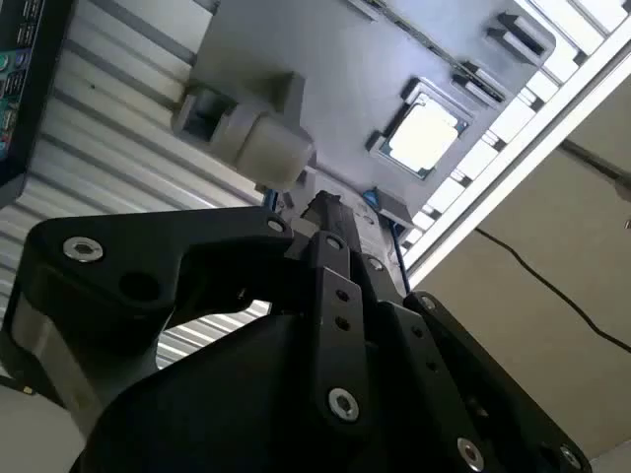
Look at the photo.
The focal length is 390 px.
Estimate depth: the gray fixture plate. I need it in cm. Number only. 28.2
